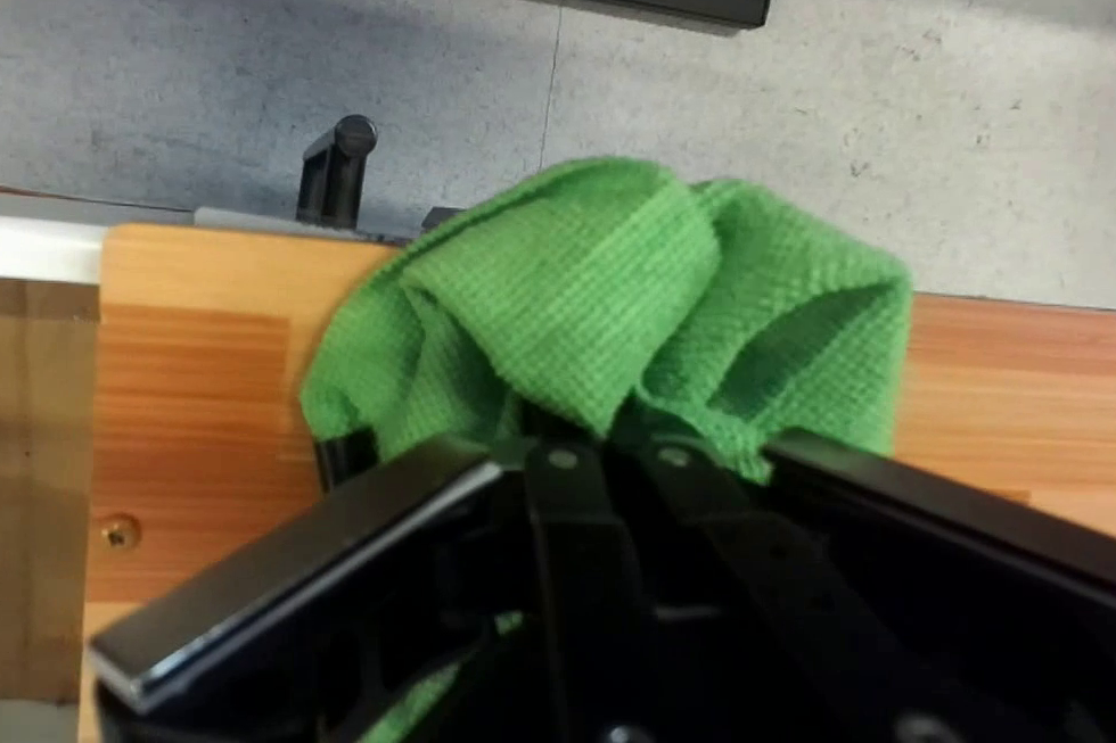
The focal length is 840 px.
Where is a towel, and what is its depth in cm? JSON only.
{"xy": [576, 288], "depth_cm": 13.8}
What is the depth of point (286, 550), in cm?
10.2
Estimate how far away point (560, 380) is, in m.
0.138
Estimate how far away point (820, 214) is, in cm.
82.3
